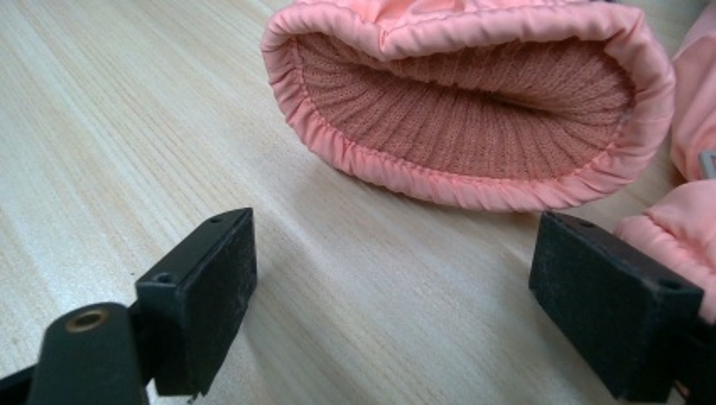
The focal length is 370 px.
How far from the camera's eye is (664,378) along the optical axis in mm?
63

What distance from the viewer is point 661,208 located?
0.085m

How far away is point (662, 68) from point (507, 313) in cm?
6.6

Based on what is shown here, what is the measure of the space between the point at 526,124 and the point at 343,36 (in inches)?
1.95

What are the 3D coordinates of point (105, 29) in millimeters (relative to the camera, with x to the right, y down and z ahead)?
(-110, -75, 159)

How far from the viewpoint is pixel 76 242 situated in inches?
4.29

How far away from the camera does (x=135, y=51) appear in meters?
0.151

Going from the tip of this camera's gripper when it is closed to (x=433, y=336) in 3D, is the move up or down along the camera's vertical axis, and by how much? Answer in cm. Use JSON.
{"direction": "down", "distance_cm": 2.9}

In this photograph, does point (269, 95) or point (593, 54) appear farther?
point (269, 95)

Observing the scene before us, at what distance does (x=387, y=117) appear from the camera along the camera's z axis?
0.100 m

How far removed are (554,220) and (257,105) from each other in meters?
0.105

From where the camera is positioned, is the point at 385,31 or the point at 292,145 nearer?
the point at 385,31

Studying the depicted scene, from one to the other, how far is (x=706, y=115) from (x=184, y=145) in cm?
15.8

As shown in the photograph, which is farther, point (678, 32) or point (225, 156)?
point (678, 32)

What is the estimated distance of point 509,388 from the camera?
0.294ft

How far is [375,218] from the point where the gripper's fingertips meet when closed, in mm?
4

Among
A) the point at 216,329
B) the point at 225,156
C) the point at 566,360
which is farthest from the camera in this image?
the point at 225,156

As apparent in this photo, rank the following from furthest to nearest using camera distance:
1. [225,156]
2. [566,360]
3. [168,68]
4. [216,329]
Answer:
[168,68] → [225,156] → [566,360] → [216,329]

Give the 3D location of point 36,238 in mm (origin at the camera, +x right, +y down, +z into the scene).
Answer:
(-97, 11, 110)

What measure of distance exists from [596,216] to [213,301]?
10.9 centimetres

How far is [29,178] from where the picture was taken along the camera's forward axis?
4.74 inches

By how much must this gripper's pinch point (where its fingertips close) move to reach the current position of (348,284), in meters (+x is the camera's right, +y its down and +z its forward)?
(-0.011, 0.016, -0.009)

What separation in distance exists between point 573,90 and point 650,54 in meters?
0.014

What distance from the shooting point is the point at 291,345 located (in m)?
0.095

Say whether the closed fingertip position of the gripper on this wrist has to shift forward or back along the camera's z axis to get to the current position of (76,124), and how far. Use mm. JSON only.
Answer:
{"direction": "forward", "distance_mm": 20}

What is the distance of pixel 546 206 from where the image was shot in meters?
0.098

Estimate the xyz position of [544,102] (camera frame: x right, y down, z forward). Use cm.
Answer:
(4.4, -2.3, 8.5)
